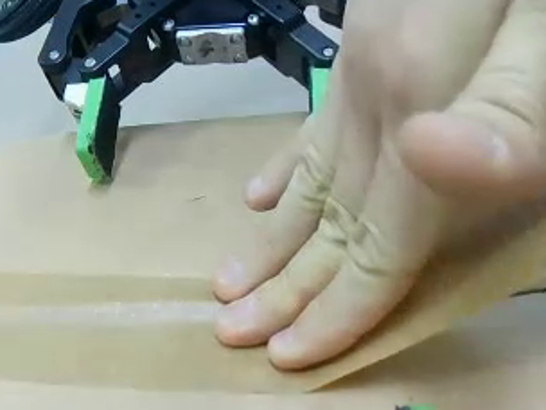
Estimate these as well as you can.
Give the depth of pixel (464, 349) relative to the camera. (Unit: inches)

7.3 inches

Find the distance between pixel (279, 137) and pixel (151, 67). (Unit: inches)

2.6 inches

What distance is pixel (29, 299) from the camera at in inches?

8.4 inches

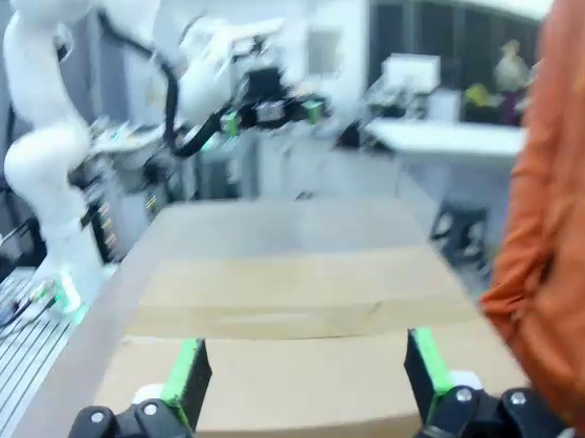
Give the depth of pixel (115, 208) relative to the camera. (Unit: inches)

88.7 inches

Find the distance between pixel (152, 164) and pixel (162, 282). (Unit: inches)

74.2 inches

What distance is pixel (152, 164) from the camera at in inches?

83.7 inches

